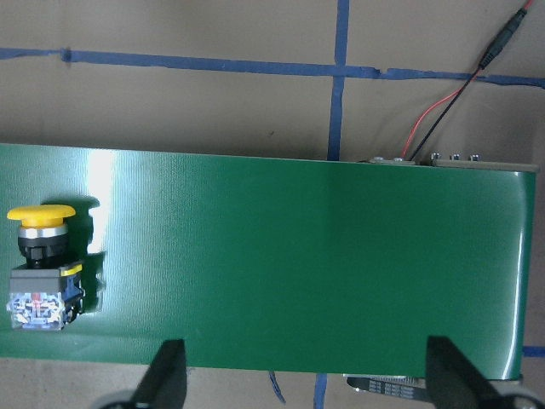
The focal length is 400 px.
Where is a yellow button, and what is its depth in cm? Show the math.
Position in the image: (43, 216)
Endpoints: (41, 205), (41, 227)
Apparent size = 227 - 205 = 22 px
Physical size ≈ 1.5 cm
Distance = focal length × physical size / apparent size = 400 × 1.5 / 22 = 27.3 cm
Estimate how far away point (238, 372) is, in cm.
35.4
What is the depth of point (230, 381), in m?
0.354
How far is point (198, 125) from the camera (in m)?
0.343
